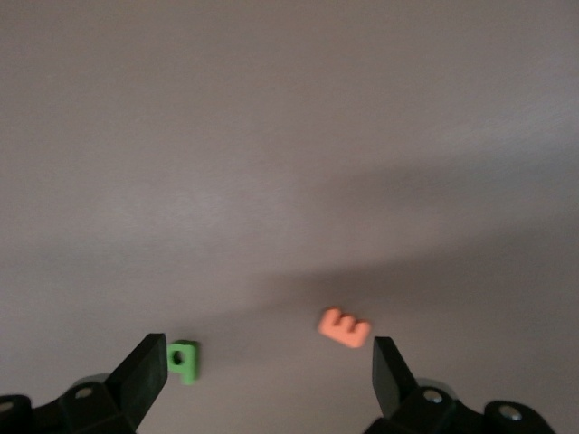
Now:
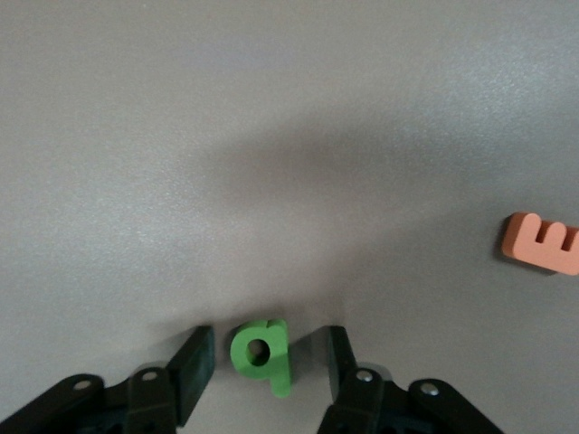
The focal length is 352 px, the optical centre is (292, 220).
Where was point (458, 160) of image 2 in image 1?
[300, 272]
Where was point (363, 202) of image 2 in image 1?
[245, 287]
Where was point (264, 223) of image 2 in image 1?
[192, 289]
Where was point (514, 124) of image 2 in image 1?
[333, 257]
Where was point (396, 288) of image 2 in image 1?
[259, 336]
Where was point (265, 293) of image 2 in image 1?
[188, 326]
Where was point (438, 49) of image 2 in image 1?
[295, 211]
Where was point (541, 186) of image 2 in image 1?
[346, 294]
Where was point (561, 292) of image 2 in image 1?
[353, 356]
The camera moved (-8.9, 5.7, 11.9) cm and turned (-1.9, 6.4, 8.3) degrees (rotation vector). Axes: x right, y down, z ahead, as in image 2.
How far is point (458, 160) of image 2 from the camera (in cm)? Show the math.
Same point in image 1: (300, 272)
Lens distortion: small
With the camera's turn undone = (300, 272) rotated by (1.9, -6.4, -8.3) degrees = (267, 261)
Disparity in x = 267 - 458 = -191 px
Pixels from centre = 267 - 292 = -25 px
Depth = (focal length * move right - pixels from centre * move ahead) / disparity = (352 * (-8.9) - (-25) * 11.9) / (-191) = (-3132.8 - (-297.5)) / (-191) = -2835.3 / (-191) = 14.8 cm
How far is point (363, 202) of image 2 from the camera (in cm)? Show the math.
Same point in image 1: (245, 287)
Lens distortion: small
With the camera's turn undone = (245, 287) rotated by (1.9, -6.4, -8.3) degrees = (214, 285)
Disparity in x = 214 - 363 = -149 px
Pixels from centre = 214 - 292 = -78 px
Depth = (focal length * move right - pixels from centre * move ahead) / disparity = (352 * (-8.9) - (-78) * 11.9) / (-149) = (-3132.8 - (-928.2)) / (-149) = -2204.6 / (-149) = 14.8 cm
